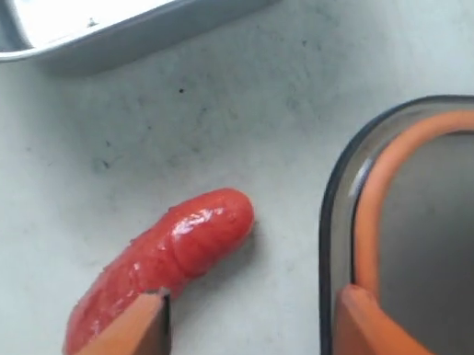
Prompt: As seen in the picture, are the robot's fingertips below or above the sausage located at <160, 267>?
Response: below

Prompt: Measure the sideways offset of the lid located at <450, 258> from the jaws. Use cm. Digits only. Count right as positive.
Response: 8.1

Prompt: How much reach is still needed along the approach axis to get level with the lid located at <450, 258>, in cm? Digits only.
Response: 6.4

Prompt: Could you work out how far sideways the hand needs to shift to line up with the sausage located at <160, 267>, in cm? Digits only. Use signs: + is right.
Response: -3.3

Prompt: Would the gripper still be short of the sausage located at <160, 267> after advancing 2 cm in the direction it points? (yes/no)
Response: yes

